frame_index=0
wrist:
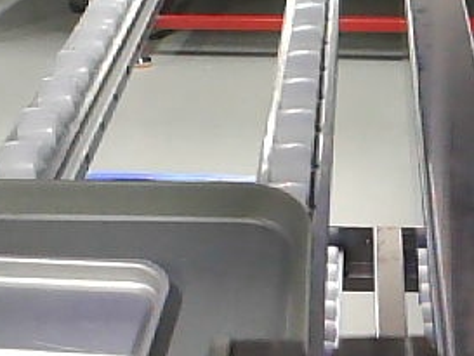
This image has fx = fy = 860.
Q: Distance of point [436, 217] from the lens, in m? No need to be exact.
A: 0.38 meters
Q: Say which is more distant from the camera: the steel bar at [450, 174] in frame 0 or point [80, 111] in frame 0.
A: Point [80, 111] in frame 0
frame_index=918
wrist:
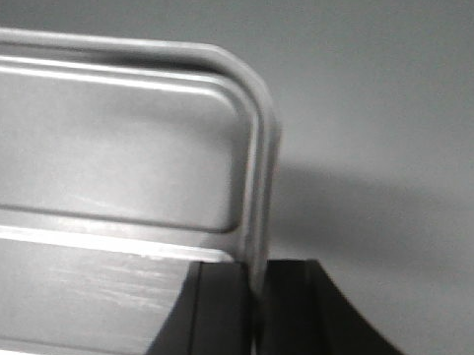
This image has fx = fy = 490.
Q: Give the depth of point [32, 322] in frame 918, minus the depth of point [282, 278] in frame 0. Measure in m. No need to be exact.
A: -0.19 meters
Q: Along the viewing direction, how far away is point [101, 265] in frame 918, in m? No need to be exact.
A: 0.14 meters
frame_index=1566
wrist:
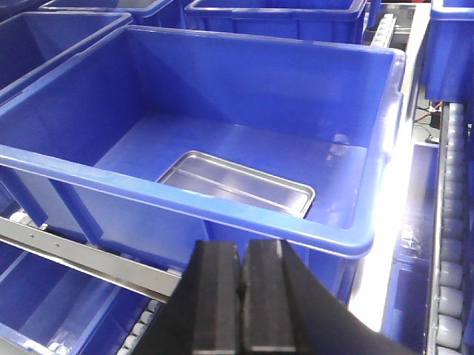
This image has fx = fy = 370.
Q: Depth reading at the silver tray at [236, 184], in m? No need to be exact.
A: 0.56 meters
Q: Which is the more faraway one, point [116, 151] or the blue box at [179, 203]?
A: Point [116, 151]
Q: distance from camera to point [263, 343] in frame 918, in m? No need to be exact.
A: 0.09 meters
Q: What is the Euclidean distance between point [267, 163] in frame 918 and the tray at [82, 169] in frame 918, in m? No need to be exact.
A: 0.05 meters
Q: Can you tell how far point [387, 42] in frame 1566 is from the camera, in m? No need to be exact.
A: 0.84 meters
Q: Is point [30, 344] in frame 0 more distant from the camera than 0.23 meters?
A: Yes
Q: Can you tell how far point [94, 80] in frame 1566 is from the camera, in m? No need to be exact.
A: 0.60 meters
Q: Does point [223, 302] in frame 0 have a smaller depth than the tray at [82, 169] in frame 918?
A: No
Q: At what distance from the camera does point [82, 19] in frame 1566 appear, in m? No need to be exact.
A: 0.72 meters
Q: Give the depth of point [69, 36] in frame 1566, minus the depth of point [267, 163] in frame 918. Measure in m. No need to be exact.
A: 0.65 meters
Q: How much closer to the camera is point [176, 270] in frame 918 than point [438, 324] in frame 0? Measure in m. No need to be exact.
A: 0.19 meters
